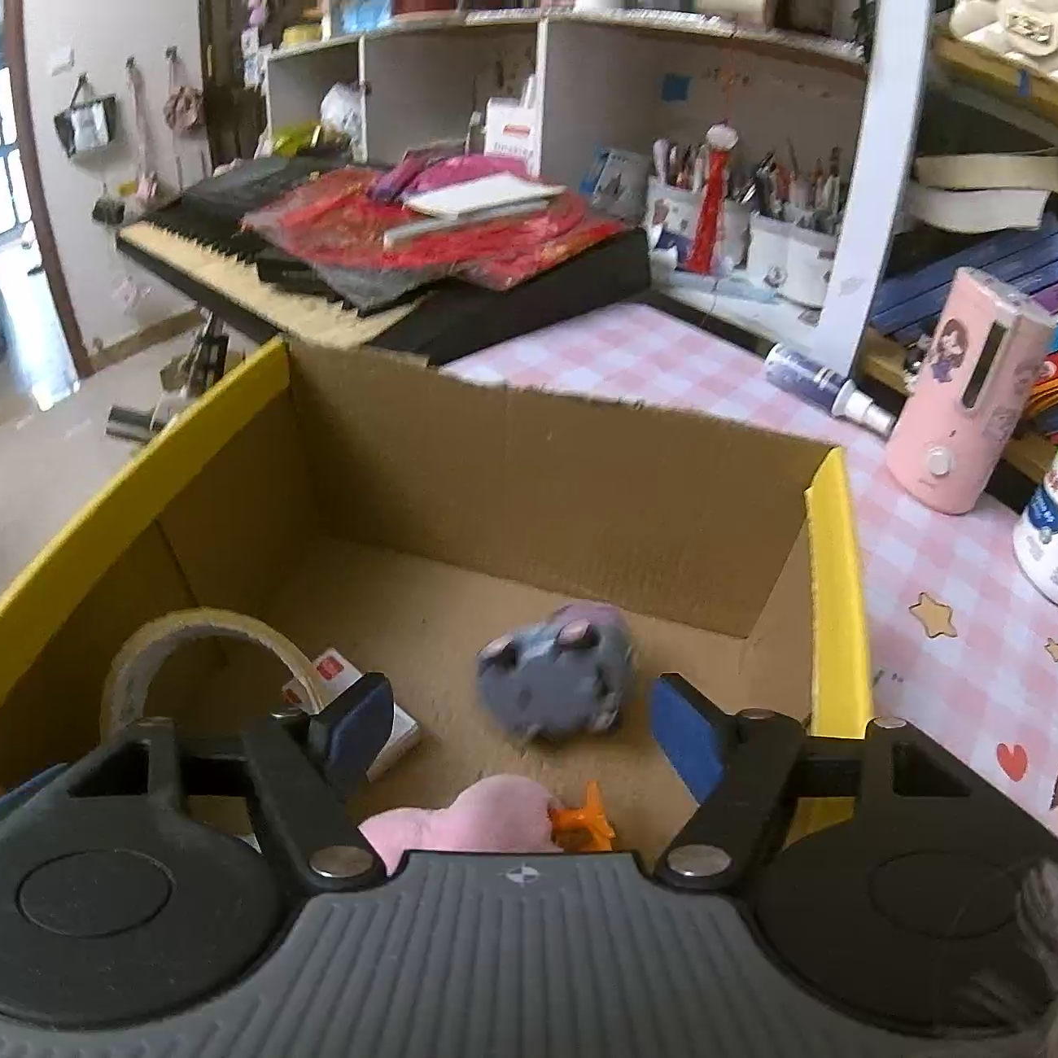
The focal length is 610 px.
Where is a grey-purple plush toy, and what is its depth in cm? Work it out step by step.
Location: (556, 677)
Edge pixels: (478, 687), (631, 659)
Apparent size = √((631 − 478)² + (687 − 659)²) = 156 px
Real size ≈ 6.1 cm
Depth = focal length × real size / apparent size = 610 × 6.1 / 156 = 23.9 cm
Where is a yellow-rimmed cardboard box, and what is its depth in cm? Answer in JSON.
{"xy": [384, 509], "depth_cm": 30.0}
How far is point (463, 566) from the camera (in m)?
0.313
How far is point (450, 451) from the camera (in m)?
0.263
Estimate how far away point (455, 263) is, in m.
0.480
